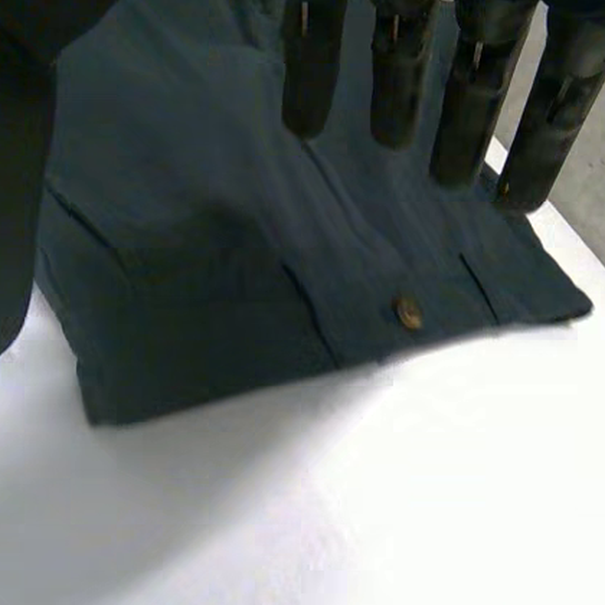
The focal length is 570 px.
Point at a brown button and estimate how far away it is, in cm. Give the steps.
Pixel: (408, 310)
Opposite edges: (401, 296), (417, 328)
Apparent size = √((417 − 401)² + (328 − 296)²) = 36 px
Physical size ≈ 2.0 cm
Depth = focal length × physical size ÷ apparent size = 570 × 2.0 ÷ 36 = 31.7 cm
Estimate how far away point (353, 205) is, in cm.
33.8
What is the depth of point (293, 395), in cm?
22.6
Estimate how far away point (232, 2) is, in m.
0.366
